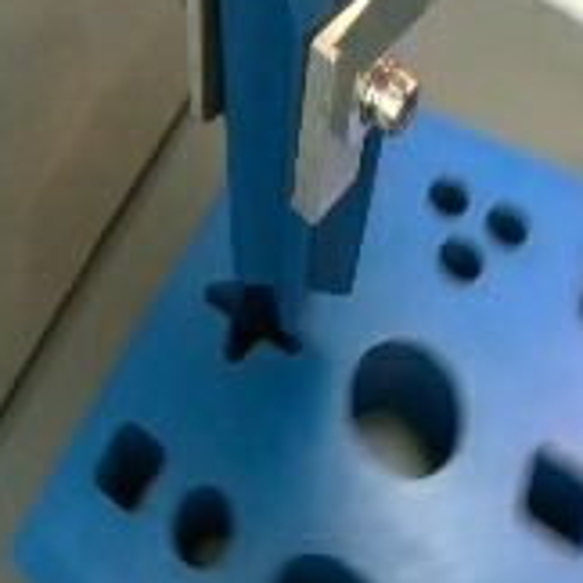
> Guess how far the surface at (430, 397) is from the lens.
9.7in
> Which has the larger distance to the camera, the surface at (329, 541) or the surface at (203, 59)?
the surface at (329, 541)
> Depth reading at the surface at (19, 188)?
10.9in
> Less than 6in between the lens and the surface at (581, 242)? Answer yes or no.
no
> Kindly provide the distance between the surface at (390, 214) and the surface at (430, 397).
2.5in
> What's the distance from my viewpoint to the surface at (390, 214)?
10.3in
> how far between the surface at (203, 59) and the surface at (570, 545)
7.5in
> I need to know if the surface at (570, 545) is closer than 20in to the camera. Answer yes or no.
yes
